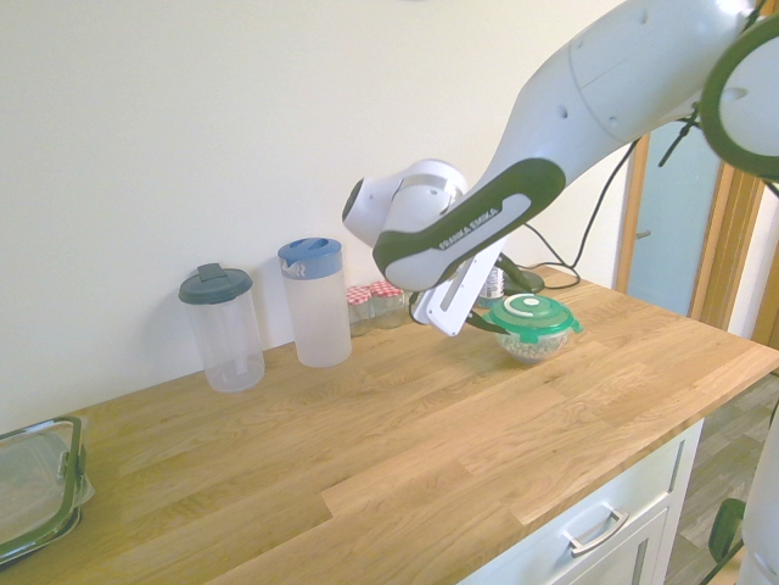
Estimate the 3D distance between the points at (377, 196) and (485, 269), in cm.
22.5
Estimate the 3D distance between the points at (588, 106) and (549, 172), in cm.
6.2
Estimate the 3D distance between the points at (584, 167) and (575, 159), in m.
0.019
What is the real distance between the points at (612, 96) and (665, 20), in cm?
6.1
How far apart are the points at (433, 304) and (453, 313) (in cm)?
3.9
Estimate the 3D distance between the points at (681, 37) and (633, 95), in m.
0.049
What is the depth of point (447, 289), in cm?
74.5
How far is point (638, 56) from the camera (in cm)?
37.8
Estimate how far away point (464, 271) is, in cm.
75.2
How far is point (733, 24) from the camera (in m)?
0.346
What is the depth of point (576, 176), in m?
0.459
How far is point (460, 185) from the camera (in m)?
0.614
